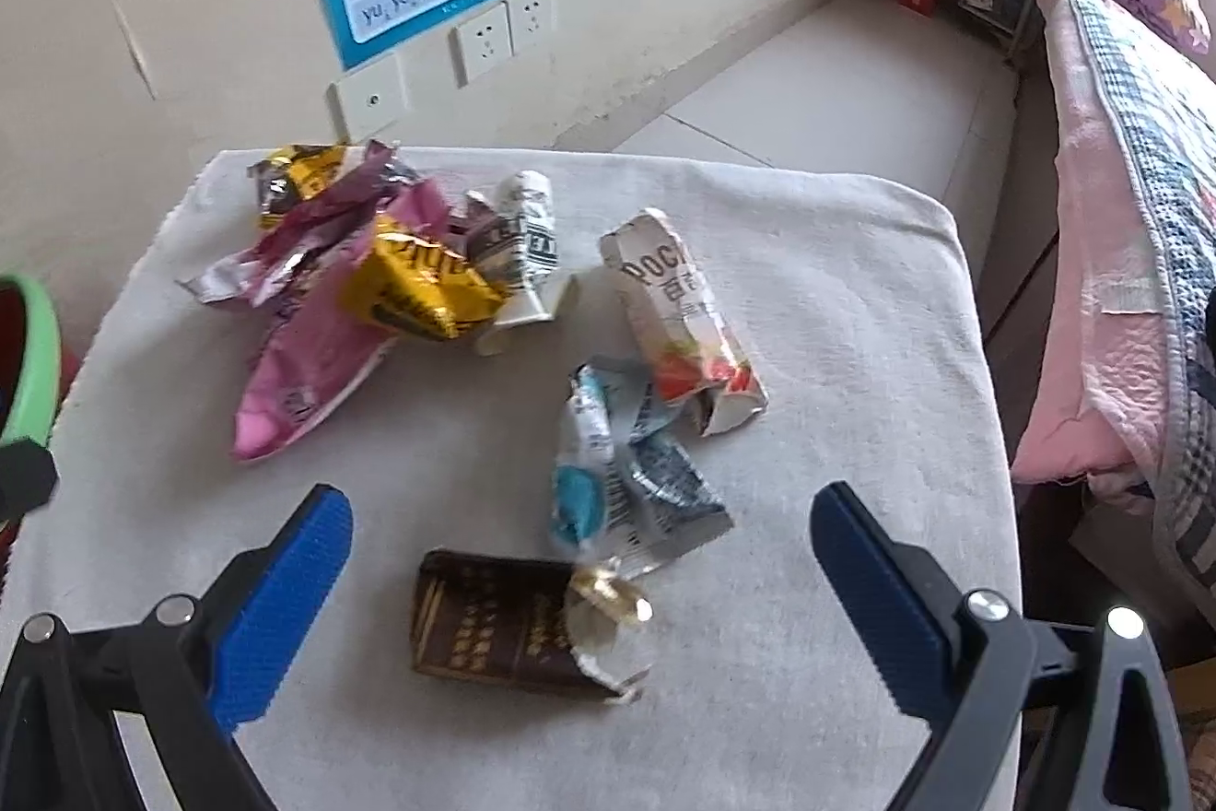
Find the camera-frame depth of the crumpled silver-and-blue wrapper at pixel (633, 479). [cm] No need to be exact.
around 20 cm
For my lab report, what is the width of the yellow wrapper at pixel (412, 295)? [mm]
around 56 mm
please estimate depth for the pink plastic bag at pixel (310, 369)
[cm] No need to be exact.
around 22 cm
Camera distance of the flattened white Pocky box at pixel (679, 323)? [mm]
around 221 mm
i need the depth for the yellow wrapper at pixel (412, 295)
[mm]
around 212 mm
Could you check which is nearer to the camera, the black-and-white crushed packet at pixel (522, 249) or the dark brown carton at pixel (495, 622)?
the dark brown carton
